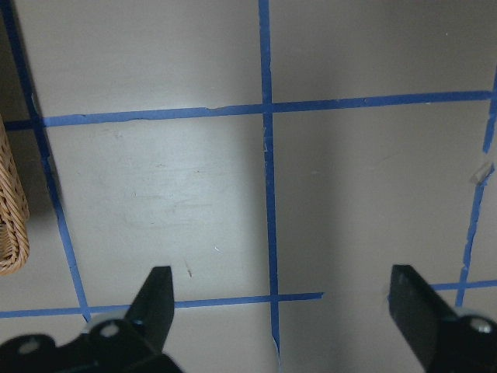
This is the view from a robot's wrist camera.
### my fingertips and the wicker basket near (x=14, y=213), less than 7 inches apart?
A. Yes
B. No
B. No

